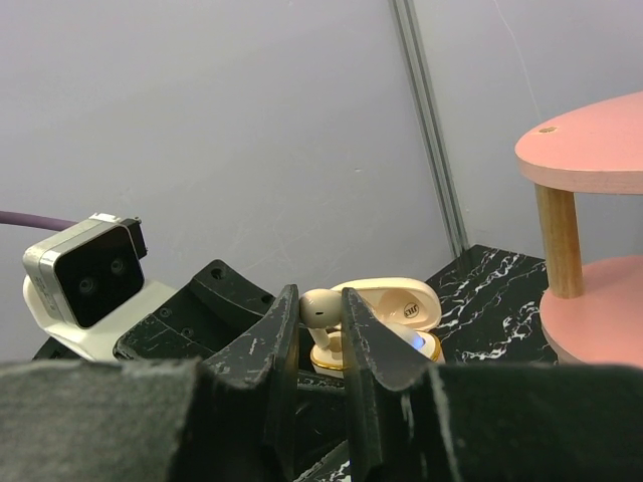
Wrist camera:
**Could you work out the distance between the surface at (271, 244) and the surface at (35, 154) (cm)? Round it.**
roughly 36 centimetres

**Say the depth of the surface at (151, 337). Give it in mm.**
Approximately 174 millimetres.

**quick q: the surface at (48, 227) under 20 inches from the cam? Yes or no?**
Yes.

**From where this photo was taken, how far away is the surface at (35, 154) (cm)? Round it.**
About 51 centimetres.

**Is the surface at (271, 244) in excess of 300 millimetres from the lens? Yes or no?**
Yes.

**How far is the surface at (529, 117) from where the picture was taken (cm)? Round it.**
The surface at (529, 117) sits about 65 centimetres away.

